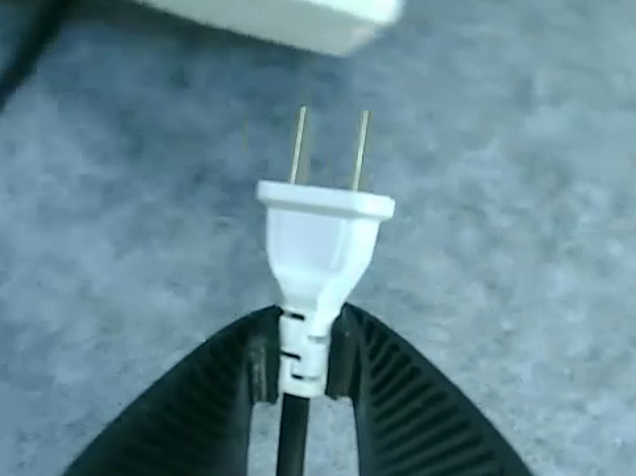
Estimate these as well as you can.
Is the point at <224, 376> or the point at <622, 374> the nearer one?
the point at <224, 376>

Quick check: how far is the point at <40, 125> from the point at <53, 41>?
0.018 meters

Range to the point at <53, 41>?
0.129 meters

